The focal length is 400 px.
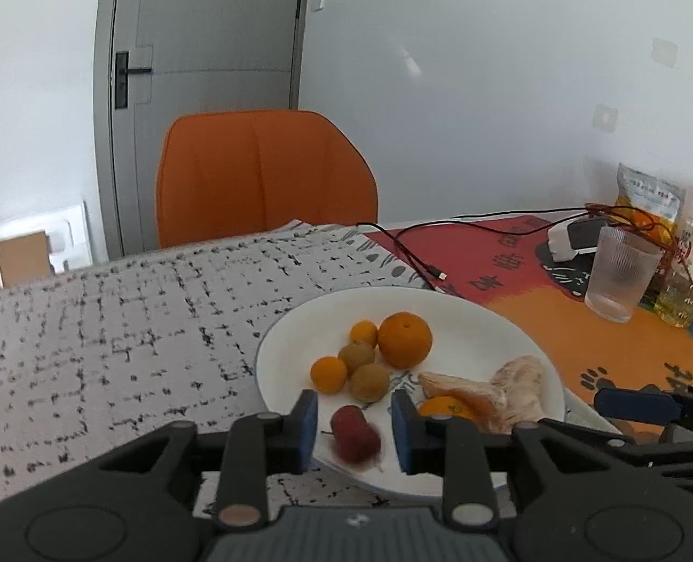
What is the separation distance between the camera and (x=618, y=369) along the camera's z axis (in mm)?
325

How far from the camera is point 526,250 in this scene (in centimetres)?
59.2

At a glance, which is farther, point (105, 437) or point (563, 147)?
point (563, 147)

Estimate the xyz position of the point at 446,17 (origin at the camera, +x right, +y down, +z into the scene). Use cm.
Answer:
(26.6, -73.0, 89.0)

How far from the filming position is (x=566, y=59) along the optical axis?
657mm

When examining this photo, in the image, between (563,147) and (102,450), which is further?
(563,147)

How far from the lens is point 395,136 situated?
1.184m

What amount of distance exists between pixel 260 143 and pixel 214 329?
22.28 inches

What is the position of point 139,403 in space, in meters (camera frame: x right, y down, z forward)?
(-0.145, 0.083, 0.240)

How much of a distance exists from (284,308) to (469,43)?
89.3 centimetres

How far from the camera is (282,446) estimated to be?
0.300 feet

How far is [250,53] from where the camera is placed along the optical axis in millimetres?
1462

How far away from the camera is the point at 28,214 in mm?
1214

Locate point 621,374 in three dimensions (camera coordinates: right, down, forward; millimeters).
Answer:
(273, 89, 318)

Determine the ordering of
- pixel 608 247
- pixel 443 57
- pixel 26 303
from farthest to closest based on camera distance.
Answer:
pixel 443 57 → pixel 608 247 → pixel 26 303

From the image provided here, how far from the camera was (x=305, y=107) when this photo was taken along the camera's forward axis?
1.624 meters

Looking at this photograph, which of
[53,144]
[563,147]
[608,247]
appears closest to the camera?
[608,247]

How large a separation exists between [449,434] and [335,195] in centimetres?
78.1

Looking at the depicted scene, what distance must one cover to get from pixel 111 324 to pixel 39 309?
110mm

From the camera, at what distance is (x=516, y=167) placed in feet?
2.778

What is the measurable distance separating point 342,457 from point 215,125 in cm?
70.0

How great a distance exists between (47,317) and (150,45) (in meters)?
1.407

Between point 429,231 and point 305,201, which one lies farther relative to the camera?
point 305,201
